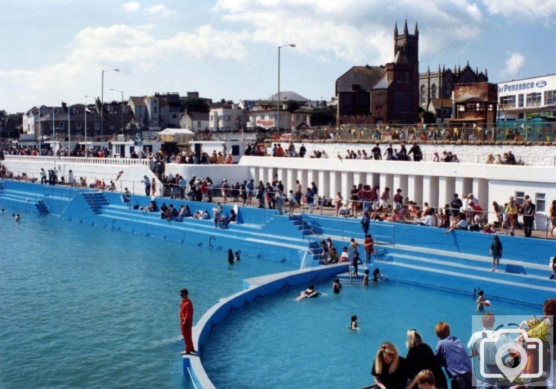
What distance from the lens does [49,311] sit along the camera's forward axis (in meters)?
20.7

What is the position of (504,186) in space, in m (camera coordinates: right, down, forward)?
(9.20, -0.33, 26.00)

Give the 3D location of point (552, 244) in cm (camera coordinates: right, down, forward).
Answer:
(933, 172, 2173)

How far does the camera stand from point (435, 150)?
32.6m

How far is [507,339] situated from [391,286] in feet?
49.4

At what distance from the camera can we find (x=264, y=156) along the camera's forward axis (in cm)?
3938

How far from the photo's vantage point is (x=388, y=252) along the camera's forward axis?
25.4 meters

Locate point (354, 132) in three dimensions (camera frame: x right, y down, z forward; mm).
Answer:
(4539, -3656, 37750)

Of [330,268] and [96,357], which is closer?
[96,357]

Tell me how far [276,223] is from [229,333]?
13092 millimetres

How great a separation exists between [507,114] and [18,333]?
51.1 meters

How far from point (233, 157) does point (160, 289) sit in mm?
20807

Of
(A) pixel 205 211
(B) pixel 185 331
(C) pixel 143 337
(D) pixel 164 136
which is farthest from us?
(D) pixel 164 136

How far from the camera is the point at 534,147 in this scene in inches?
1104

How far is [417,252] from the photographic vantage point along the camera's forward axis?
24.8 m

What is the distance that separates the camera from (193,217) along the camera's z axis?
3525 cm

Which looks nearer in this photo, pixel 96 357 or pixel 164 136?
pixel 96 357

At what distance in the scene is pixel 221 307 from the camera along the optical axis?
61.5ft

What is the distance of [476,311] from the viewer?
64.5 feet

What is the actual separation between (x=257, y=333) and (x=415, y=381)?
34.8 ft

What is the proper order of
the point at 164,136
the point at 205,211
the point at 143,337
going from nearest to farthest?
the point at 143,337, the point at 205,211, the point at 164,136

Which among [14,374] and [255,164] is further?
[255,164]

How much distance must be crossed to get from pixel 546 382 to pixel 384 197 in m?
21.2
